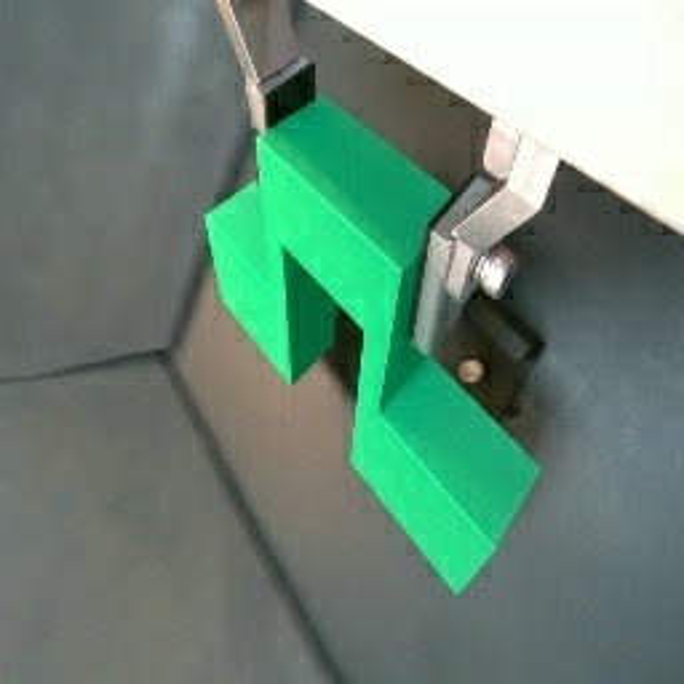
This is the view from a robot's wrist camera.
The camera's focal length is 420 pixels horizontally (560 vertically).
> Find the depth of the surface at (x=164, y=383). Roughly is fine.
42 cm.
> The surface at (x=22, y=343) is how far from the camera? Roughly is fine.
The depth is 42 cm.
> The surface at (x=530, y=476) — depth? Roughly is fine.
It's 14 cm away.
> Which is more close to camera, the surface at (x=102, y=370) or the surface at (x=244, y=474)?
the surface at (x=244, y=474)
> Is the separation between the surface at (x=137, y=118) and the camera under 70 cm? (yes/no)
Yes.
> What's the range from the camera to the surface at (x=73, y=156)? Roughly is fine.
Depth: 36 cm.
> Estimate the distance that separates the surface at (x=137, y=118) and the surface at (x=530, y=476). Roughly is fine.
It comes to 36 cm.
